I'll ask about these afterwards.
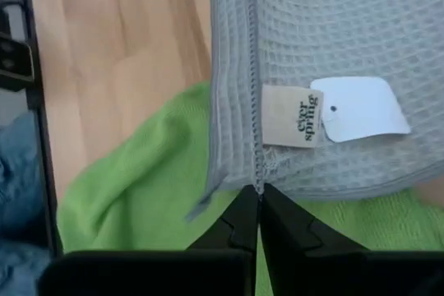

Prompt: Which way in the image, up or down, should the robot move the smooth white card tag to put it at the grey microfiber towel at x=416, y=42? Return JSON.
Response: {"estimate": "up"}

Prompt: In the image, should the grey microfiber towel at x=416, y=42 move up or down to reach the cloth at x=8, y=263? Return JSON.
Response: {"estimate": "down"}

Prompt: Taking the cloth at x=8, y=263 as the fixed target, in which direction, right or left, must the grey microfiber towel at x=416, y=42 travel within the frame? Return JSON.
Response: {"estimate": "left"}

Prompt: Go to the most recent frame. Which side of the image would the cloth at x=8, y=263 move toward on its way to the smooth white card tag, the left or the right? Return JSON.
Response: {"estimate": "right"}

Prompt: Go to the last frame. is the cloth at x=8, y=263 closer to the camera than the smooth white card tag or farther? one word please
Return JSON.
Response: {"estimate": "farther"}

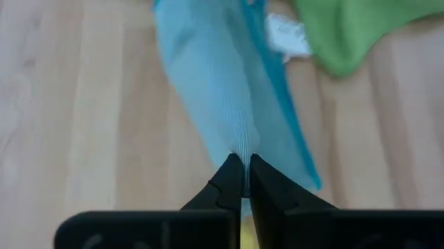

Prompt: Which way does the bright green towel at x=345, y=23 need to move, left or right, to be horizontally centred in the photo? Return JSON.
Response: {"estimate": "left"}

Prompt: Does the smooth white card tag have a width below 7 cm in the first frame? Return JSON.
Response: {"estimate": true}

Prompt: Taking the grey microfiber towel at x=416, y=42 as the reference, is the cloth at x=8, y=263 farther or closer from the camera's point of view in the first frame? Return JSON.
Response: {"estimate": "farther"}

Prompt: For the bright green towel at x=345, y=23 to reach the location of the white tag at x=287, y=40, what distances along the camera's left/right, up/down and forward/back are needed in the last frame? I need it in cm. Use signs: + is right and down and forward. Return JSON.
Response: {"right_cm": -5.1, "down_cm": 1.2, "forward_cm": 1.0}

